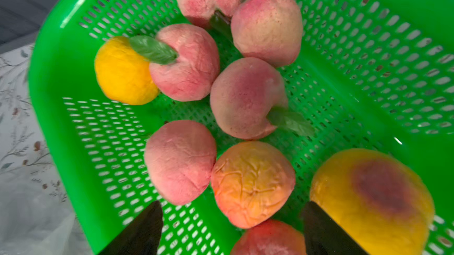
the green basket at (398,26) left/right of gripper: right
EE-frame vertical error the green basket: 8.3 centimetres up
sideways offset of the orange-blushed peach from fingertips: 1.2 centimetres right
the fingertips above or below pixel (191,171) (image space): below
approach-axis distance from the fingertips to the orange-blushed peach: 2.9 centimetres
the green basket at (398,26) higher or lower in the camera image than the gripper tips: higher
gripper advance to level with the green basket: 6.8 centimetres
